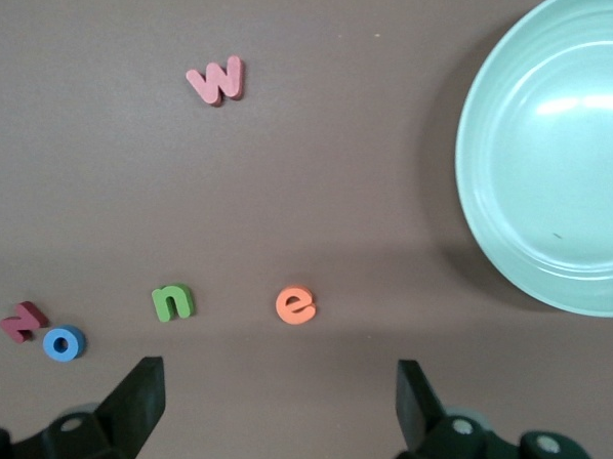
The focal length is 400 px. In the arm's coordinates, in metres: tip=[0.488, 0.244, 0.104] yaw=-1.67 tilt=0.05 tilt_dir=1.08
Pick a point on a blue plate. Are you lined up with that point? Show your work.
Blue plate: pixel (545, 149)
Where the gripper would land: (299, 298)
Error right in the image ≈ 0.157 m
Error up in the image ≈ 0.096 m
Image right, in the arm's axes = (cos(yaw), sin(yaw)) = (cos(-1.67), sin(-1.67)) = (-0.099, -0.995)
Image up, in the arm's axes = (-sin(yaw), cos(yaw)) = (0.995, -0.099)
Move = error right × image right + error up × image up = 0.157 × (-0.099, -0.995) + 0.096 × (0.995, -0.099) = (0.080, -0.166) m
New position = tip + move = (0.488, 0.244) + (0.080, -0.166) = (0.568, 0.078) m
Length of the move = √(0.080² + (-0.166)²) = 0.184 m
Lined up (within 0.02 m)? 0.184 ≥ 0.02, so no
